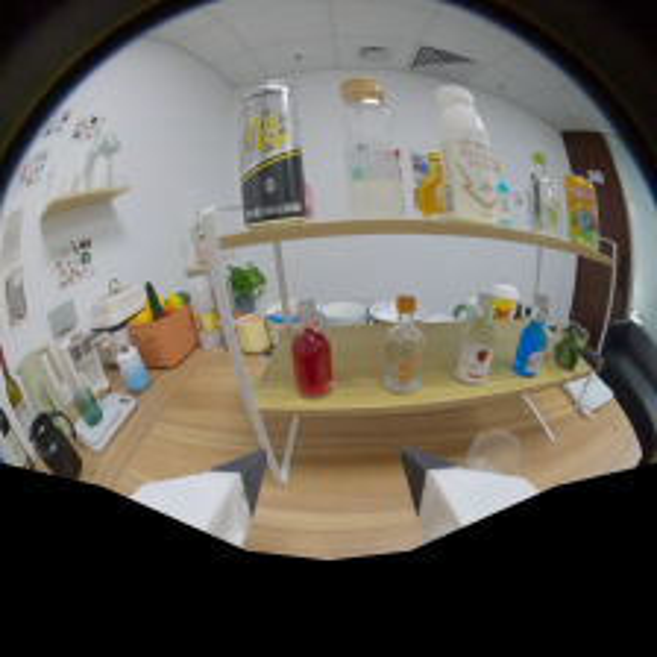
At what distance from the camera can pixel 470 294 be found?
200.7 centimetres

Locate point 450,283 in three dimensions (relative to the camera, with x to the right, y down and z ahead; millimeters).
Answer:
(1031, -401, 1981)

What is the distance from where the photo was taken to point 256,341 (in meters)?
0.664

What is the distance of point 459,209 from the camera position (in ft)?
0.590

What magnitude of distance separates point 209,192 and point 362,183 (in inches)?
66.28

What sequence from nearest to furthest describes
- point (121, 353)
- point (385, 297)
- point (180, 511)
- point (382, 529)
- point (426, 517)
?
point (180, 511)
point (426, 517)
point (382, 529)
point (121, 353)
point (385, 297)

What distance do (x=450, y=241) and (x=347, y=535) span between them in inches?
82.97

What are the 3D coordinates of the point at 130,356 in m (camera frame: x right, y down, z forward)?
(-0.495, 0.065, 0.495)

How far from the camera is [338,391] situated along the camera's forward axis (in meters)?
0.266

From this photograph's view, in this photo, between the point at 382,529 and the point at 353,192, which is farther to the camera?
the point at 382,529

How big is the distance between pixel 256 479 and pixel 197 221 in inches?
57.96

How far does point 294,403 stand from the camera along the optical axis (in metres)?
0.253

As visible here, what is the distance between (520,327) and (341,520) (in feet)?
1.376

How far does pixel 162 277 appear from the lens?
1.042 metres

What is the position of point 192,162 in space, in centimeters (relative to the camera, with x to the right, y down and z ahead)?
(-82.5, -101.4, 112.6)

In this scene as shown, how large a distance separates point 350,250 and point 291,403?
72.09 inches

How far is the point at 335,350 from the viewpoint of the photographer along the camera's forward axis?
1.141 feet

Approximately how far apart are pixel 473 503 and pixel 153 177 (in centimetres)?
143.1

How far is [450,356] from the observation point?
0.305 metres

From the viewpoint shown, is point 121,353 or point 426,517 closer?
point 426,517

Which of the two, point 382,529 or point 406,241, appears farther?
point 406,241

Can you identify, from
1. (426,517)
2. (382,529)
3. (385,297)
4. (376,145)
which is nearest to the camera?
(426,517)

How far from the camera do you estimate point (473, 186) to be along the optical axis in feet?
0.530
